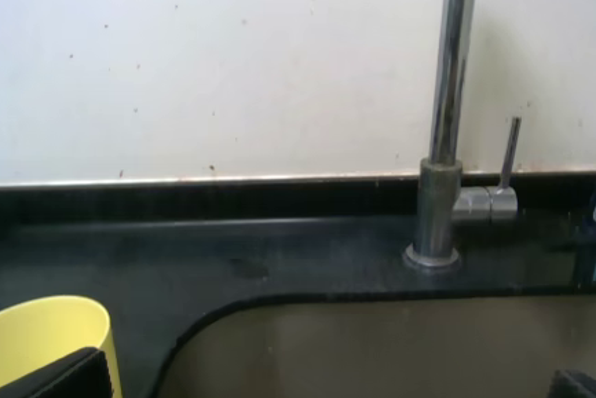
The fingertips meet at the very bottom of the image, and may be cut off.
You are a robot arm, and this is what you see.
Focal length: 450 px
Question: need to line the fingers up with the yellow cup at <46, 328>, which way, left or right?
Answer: The answer is left.

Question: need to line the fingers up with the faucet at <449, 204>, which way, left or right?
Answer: The answer is right.

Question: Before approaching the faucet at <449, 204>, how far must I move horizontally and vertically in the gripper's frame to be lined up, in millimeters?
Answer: To line the gripper up with the faucet at <449, 204> in its own frame, it should move 99 mm to the right and 91 mm down.

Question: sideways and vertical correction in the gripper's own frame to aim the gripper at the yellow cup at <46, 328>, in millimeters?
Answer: Shift 162 mm to the left and 95 mm down.

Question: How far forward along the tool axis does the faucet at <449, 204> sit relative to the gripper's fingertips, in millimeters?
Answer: Something like 280 mm.

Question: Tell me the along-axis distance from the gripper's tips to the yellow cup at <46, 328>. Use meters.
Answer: Approximately 0.123 m.

